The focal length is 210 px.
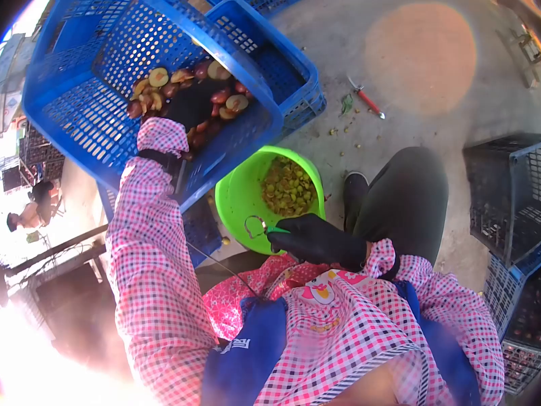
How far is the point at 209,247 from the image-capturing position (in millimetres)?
812

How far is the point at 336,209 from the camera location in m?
0.688

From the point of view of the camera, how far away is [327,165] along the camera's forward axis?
2.172ft

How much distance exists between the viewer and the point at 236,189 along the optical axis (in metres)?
0.600

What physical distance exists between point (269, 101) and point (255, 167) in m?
0.414

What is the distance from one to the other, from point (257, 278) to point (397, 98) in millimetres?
691

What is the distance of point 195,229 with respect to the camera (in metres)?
0.779

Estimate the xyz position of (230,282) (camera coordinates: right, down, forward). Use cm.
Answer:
(-10.3, 20.5, 50.1)

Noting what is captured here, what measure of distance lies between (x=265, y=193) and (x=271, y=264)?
29.9 cm

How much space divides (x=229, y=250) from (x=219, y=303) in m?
0.438

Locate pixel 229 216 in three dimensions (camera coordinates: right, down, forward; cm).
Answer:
(-11.3, 3.7, 57.0)

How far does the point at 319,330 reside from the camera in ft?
0.656

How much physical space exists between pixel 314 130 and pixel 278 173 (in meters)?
0.191

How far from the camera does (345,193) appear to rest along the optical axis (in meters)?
0.631

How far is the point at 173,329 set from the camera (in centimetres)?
18.3

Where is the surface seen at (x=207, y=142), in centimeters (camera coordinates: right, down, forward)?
(-16.7, -16.1, 51.5)

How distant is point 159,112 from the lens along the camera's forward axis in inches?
19.50
